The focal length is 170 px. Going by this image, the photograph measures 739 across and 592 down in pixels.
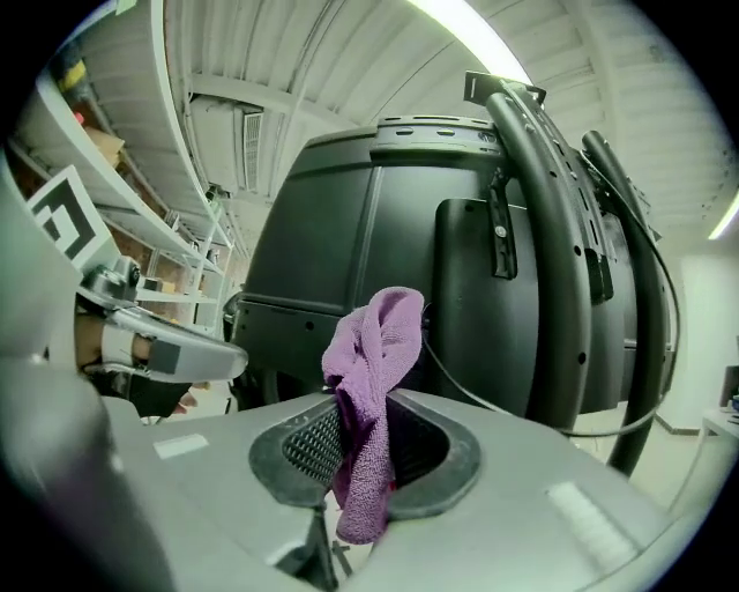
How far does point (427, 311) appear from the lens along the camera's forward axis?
22.8 cm

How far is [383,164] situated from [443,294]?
0.217 meters

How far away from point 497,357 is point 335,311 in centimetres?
22.3

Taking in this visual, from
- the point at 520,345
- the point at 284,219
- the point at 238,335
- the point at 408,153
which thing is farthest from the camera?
the point at 284,219

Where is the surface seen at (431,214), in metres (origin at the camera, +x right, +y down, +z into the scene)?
(0.101, -0.139, 0.265)

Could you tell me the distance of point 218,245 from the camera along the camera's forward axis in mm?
2081

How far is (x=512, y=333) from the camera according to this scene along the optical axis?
6.81 inches

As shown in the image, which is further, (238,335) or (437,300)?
(238,335)

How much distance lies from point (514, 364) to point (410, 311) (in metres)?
0.161

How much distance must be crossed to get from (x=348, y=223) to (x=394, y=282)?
0.143 metres

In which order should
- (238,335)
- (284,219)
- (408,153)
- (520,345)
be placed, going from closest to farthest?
(520,345) < (408,153) < (238,335) < (284,219)

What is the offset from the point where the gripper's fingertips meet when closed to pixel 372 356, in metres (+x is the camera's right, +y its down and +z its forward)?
(0.008, -0.018, -0.006)

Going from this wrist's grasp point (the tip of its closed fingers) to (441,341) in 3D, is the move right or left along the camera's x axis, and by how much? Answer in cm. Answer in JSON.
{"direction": "right", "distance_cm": 9.2}

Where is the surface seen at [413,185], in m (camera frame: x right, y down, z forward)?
(0.081, -0.210, 0.288)

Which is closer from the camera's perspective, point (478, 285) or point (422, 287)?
point (478, 285)

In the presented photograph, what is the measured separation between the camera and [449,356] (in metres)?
0.189

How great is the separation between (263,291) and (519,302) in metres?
0.414

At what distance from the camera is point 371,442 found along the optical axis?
84 mm

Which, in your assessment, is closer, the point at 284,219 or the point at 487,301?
the point at 487,301

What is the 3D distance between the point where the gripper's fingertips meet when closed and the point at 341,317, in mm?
151

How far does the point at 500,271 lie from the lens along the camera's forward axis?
0.620ft

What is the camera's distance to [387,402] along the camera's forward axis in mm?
91

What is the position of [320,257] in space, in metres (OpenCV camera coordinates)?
(-0.088, -0.073, 0.298)

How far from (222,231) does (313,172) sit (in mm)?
2246

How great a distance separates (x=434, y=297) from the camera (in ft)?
0.735

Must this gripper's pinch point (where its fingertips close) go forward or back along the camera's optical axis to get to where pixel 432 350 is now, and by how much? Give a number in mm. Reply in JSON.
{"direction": "forward", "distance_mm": 96}

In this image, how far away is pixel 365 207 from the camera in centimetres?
29.9
